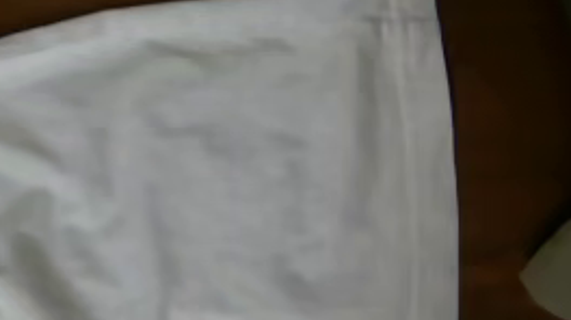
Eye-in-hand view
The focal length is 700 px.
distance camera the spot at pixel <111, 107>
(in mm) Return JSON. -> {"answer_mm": 322}
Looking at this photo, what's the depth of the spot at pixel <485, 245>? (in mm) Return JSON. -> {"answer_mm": 312}
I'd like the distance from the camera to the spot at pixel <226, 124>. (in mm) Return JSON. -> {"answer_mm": 319}
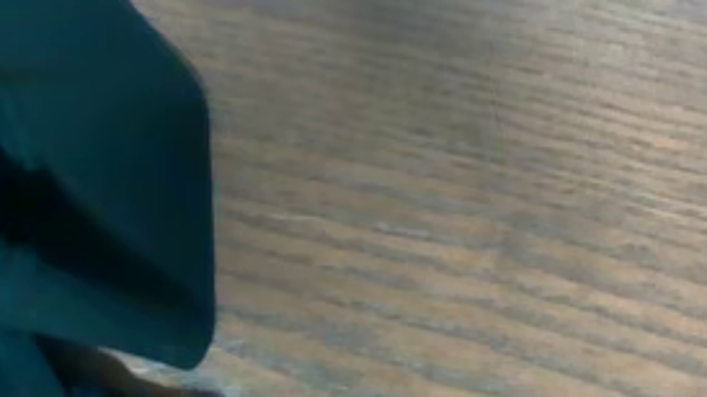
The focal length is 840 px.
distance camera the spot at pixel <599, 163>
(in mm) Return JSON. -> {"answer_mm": 314}
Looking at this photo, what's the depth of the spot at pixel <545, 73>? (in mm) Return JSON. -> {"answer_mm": 320}
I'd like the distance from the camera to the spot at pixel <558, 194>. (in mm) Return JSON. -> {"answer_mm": 308}
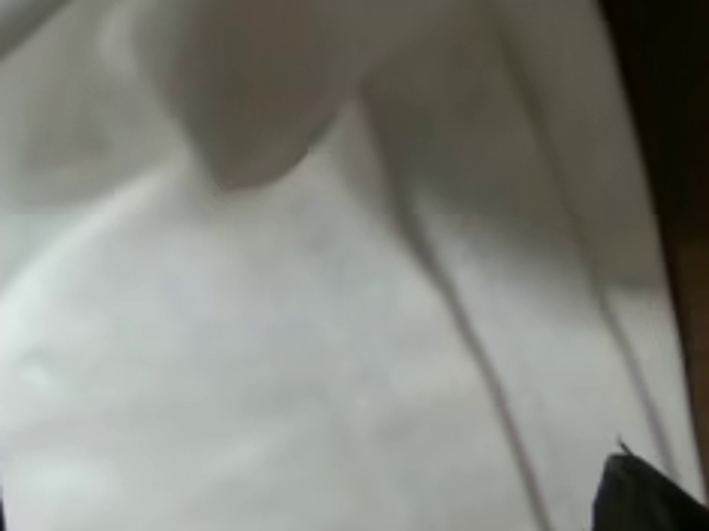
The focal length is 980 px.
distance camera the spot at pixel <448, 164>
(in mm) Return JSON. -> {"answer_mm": 133}
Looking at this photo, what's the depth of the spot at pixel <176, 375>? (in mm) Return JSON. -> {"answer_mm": 146}
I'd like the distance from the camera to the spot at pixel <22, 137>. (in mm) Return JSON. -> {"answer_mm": 138}
